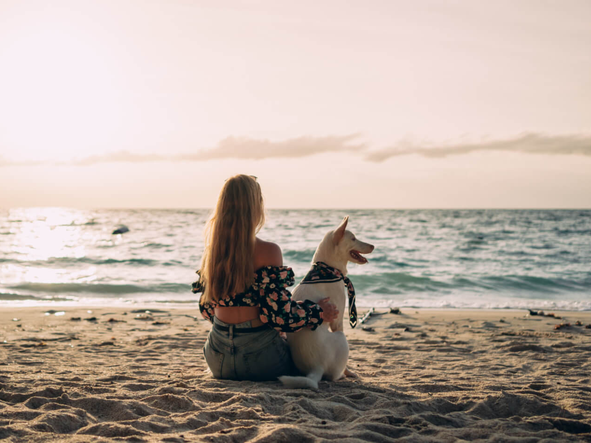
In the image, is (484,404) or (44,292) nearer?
(484,404)

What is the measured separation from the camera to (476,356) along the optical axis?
5652 mm

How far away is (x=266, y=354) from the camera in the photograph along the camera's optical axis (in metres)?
3.97

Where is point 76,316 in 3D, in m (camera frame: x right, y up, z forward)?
(-3.64, -1.59, 8.12)

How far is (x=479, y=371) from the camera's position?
486cm

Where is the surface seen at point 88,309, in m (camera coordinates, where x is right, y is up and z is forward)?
(-3.86, -1.64, 9.11)

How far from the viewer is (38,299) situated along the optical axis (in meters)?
10.7

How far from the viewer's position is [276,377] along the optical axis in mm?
4093

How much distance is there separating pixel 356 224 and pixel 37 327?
32.6 metres

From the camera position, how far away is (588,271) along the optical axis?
1545 cm

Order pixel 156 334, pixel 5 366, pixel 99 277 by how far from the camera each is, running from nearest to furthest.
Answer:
1. pixel 5 366
2. pixel 156 334
3. pixel 99 277

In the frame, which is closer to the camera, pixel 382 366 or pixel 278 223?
pixel 382 366

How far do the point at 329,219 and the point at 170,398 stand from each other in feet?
135

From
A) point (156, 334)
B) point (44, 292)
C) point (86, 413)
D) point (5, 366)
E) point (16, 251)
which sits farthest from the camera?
point (16, 251)

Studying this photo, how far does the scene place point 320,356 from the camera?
403 cm

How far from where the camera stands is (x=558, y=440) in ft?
9.34

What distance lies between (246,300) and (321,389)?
3.12ft

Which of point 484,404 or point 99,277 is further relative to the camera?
point 99,277

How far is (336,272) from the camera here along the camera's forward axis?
4335 mm

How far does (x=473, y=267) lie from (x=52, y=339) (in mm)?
13645

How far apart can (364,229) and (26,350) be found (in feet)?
88.8

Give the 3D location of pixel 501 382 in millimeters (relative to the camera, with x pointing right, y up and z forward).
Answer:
(1801, -1412, 4306)

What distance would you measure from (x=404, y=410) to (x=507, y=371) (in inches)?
77.7
